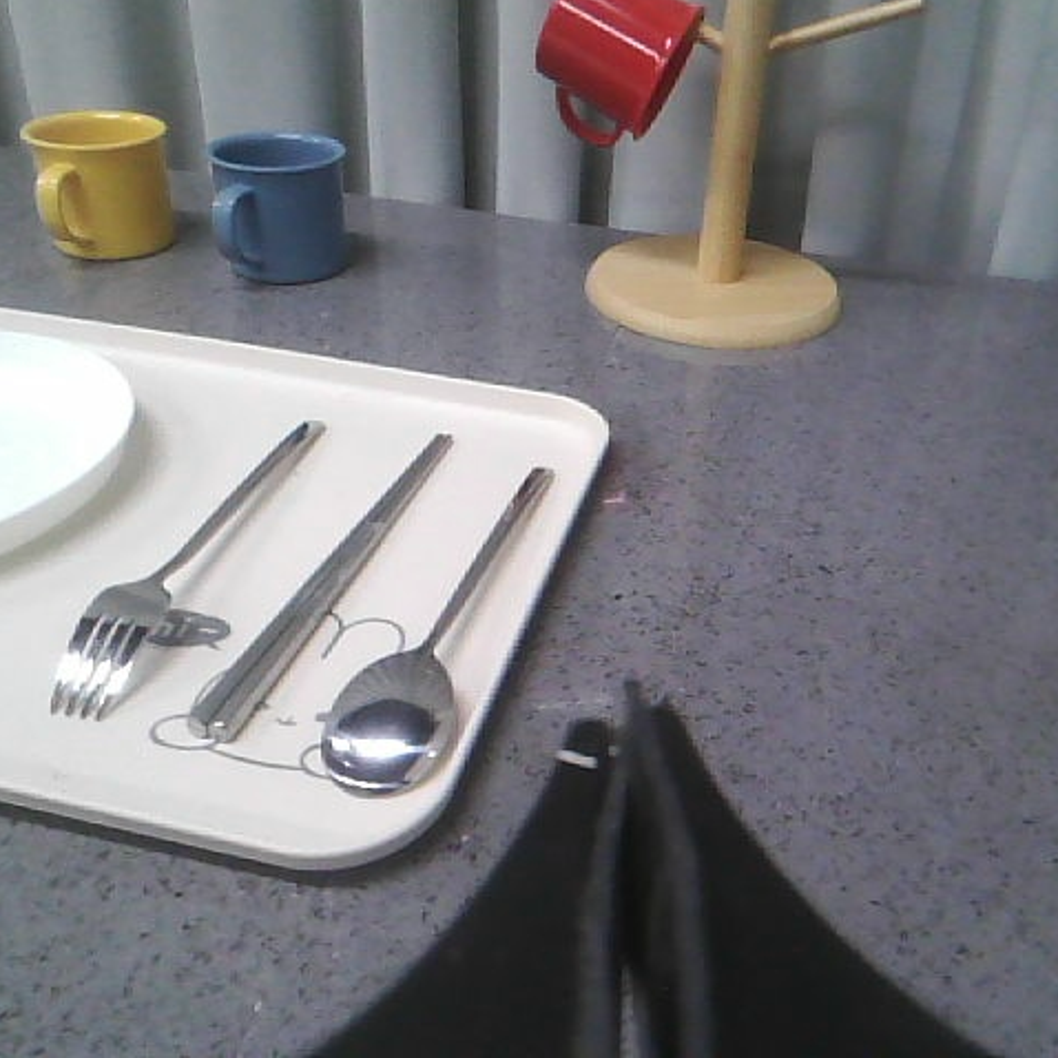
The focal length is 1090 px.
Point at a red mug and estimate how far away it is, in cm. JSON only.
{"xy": [612, 52], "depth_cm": 55.7}
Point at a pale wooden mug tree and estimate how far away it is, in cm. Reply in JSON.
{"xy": [720, 288], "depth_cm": 62.3}
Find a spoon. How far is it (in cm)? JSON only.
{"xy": [390, 720], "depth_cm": 32.4}
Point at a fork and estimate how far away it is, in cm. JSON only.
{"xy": [125, 614], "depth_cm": 35.9}
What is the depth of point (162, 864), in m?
0.292
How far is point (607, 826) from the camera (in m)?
0.089
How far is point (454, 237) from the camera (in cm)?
69.9
